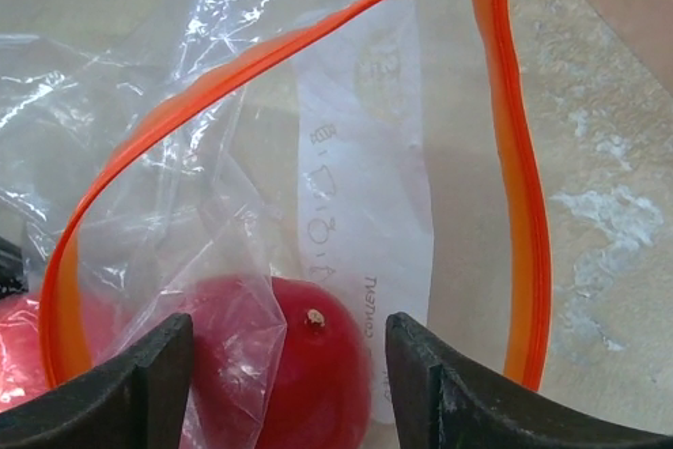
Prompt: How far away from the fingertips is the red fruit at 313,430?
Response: Roughly 1.2 inches.

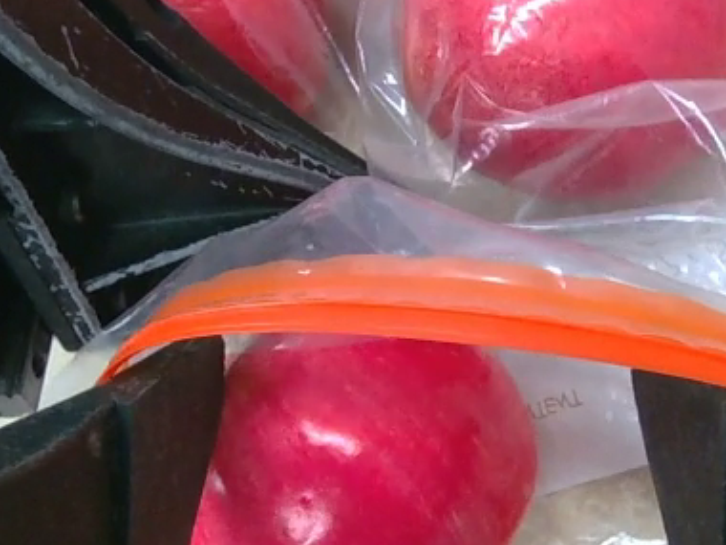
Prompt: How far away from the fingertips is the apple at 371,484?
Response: Roughly 1.2 inches.

